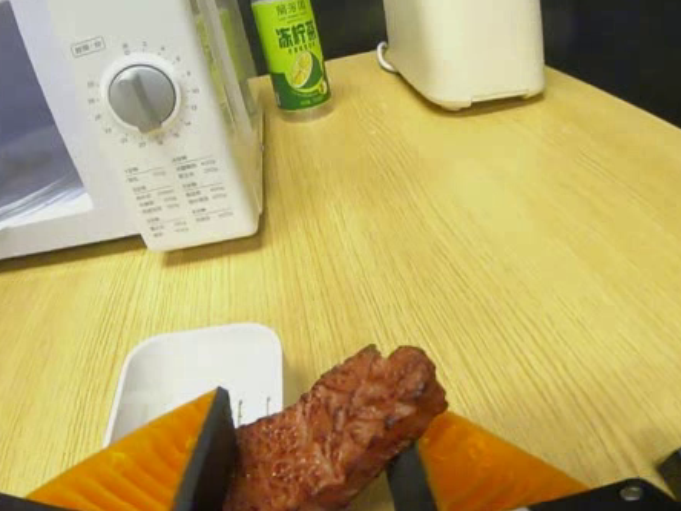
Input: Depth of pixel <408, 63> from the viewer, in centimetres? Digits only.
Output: 49.9
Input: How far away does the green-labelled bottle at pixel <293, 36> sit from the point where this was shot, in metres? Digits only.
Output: 0.448
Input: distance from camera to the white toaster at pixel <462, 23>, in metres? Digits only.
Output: 0.392
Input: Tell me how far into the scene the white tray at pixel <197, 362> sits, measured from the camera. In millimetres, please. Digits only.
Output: 224
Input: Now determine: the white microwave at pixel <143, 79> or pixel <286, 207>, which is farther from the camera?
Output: pixel <286, 207>
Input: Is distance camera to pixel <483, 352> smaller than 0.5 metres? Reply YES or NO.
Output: YES
